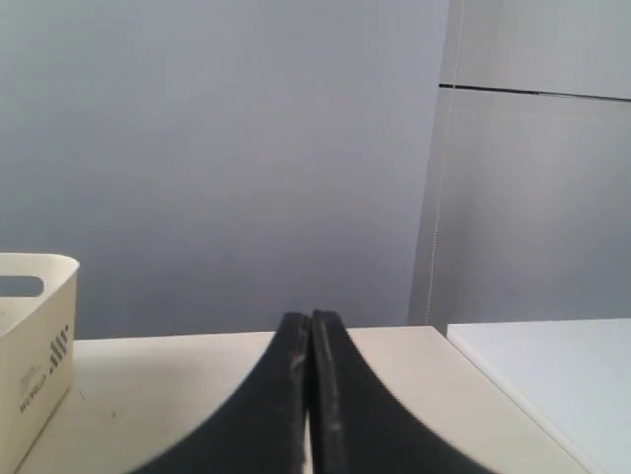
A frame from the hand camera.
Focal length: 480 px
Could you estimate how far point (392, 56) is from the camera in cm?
97.5 cm

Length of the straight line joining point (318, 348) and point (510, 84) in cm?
107.7 cm

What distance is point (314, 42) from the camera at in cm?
93.4 cm

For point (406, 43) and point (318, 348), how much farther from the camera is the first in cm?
87.7 cm

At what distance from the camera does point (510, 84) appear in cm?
104.2 cm

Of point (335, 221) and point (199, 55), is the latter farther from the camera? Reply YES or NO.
NO

